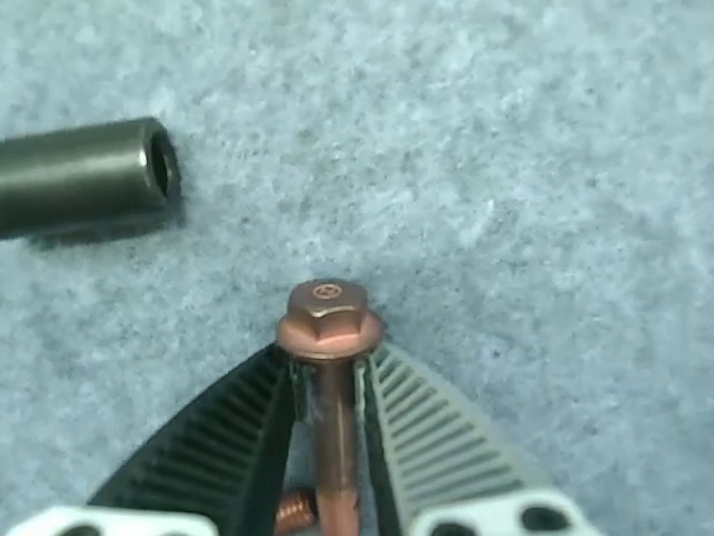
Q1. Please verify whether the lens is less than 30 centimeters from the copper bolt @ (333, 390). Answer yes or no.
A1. Yes

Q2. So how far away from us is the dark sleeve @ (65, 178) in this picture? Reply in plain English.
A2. It's about 9.8 centimeters away.

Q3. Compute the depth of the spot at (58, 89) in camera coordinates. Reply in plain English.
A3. Somewhere near 10.9 centimeters.

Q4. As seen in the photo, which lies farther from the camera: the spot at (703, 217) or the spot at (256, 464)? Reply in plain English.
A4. The spot at (703, 217) is the farther one.

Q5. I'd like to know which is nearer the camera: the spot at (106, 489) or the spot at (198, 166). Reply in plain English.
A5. That would be the spot at (106, 489).

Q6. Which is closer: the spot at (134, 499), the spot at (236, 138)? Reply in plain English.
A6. It looks like the spot at (134, 499) is nearer.

